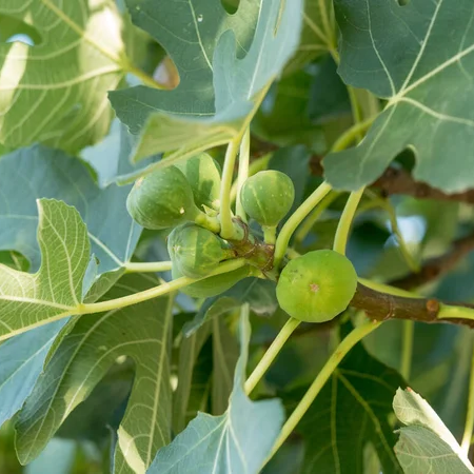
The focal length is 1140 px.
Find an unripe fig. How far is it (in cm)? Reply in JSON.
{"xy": [316, 285], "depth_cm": 46.4}
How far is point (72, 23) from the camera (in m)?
0.671
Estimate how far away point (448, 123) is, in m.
0.432
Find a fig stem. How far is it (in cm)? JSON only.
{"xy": [154, 292], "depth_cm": 49.7}
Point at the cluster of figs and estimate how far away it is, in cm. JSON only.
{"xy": [208, 250], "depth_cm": 46.8}
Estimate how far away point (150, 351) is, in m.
0.615
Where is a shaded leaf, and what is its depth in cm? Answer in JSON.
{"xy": [92, 368], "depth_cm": 58.7}
